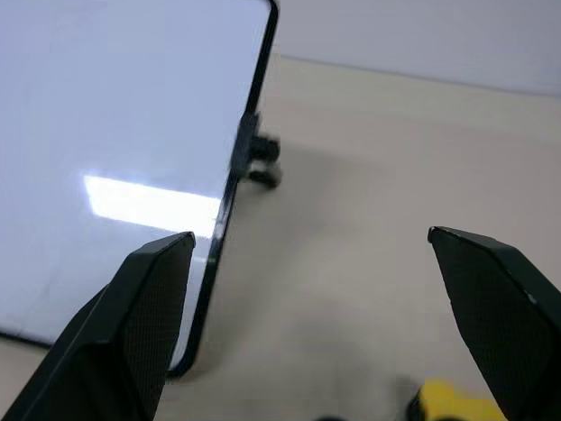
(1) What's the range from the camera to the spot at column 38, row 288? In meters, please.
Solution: 0.16 m.
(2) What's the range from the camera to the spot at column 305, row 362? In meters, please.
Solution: 0.19 m.
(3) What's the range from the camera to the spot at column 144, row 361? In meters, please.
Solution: 0.07 m.
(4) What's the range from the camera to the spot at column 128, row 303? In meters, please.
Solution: 0.06 m.
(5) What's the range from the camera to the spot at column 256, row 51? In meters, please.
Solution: 0.19 m.
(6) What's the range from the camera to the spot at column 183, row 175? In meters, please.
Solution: 0.17 m.
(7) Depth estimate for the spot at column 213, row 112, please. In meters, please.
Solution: 0.18 m.
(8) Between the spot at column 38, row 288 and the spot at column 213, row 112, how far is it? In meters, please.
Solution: 0.12 m.
